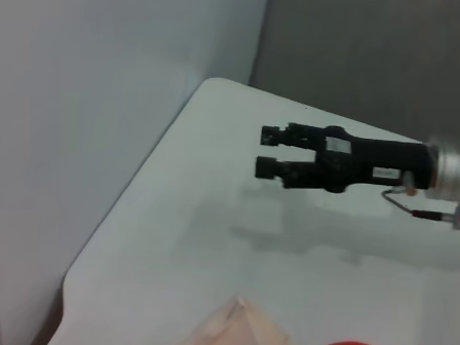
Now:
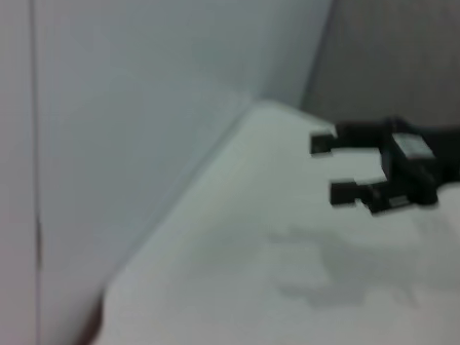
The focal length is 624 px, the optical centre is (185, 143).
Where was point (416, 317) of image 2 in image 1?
[359, 277]
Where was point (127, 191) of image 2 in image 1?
[75, 187]
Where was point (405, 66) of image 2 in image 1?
[350, 22]
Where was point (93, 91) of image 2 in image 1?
[26, 105]
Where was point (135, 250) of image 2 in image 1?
[90, 237]
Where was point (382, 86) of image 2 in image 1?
[329, 43]
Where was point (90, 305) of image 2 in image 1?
[50, 296]
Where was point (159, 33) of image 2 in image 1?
[89, 36]
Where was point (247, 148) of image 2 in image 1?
[197, 123]
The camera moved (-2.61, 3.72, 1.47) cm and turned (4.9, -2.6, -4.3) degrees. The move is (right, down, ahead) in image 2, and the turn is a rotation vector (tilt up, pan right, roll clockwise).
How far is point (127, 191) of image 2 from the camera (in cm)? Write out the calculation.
Match in image 1: (75, 187)
Lens distortion: small
Corrected for the turn = (75, 187) rotated by (-4.9, 2.6, 4.3) degrees = (98, 233)
Disparity in y = 233 - 191 = 42 px
Pixels from centre = 233 - 143 = 90 px
Depth = (focal length · move down - pixels from centre · move ahead) / disparity = (624 · 3.72 - 90 · 1.47) / 42 = (2321.28 - 132.3) / 42 = 2188.98 / 42 = 52.1 cm
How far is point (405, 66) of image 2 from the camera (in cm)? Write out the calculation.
Match in image 1: (350, 22)
Lens distortion: small
Corrected for the turn = (350, 22) rotated by (-4.9, 2.6, 4.3) degrees = (385, 89)
Disparity in y = 89 - 66 = 23 px
Pixels from centre = 89 - 143 = -54 px
Depth = (focal length · move down - pixels from centre · move ahead) / disparity = (624 · 3.72 - (-54) · 1.47) / 23 = (2321.28 - (-79.38)) / 23 = 2400.66 / 23 = 104.4 cm
